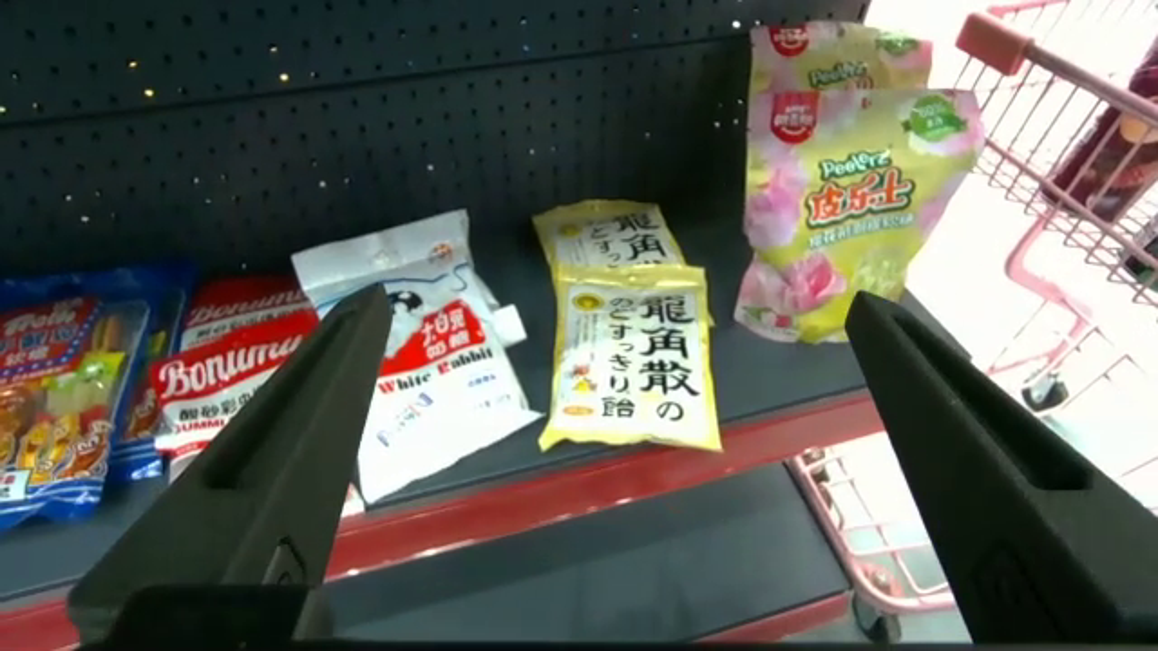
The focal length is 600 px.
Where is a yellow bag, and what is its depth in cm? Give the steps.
Pixel: (634, 395)
Edge pixels: (556, 357), (708, 357)
Span in pixels = 708 - 556 = 152 px
Actual span ~ 12.1 cm
Depth = focal length * actual span / span in pixels = 600 * 12.1 / 152 = 47.8 cm
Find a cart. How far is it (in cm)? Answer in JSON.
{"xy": [845, 472], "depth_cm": 84.0}
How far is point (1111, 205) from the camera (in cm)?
47.2
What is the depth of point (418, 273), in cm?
49.8
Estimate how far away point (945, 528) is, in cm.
9.8
